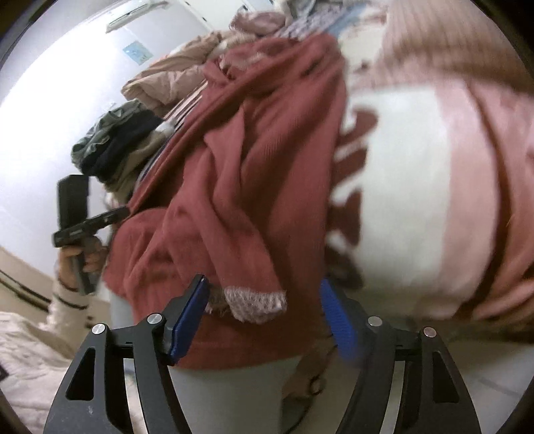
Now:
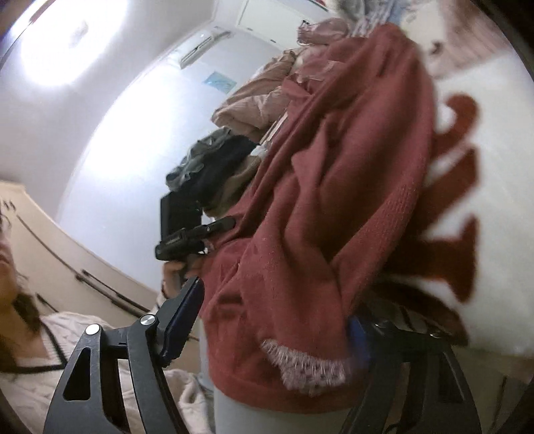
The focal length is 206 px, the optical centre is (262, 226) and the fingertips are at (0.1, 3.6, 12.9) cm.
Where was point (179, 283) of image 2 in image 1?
[78, 268]
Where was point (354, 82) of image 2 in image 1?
[276, 78]
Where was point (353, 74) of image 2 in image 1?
[277, 71]
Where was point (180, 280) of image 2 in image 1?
[79, 265]
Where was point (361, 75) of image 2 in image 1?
[285, 73]
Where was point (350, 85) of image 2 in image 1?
[272, 80]
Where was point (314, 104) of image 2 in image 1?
[233, 91]
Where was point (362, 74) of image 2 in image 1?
[286, 73]
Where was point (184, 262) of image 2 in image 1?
[82, 246]
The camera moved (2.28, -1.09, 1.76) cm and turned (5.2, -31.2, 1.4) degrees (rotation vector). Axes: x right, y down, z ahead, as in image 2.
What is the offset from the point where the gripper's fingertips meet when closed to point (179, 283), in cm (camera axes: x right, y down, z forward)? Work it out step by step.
Match in image 1: (78, 268)
Lens distortion: too large to triangulate
Estimated depth ≈ 32.6 cm
Right of the camera ≈ -14.2 cm
Down from the camera ≈ 9.7 cm
From the fingertips = (right, down, depth) - fingertips = (-14.2, 9.7, 32.6) - (0.1, 3.6, 12.9) = (-14.3, 6.1, 19.7) cm
Between the fingers? no
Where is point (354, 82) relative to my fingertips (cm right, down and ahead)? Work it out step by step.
Match in image 1: (276, 78)
Lens distortion: too large to triangulate
Estimated depth ≈ 16.8 cm
Right of the camera ≈ 10.2 cm
Down from the camera ≈ -15.9 cm
From the fingertips = (right, down, depth) - fingertips = (10.2, -15.9, 16.8) - (0.1, 3.6, 12.9) = (10.1, -19.5, 3.9) cm
Between the fingers? no
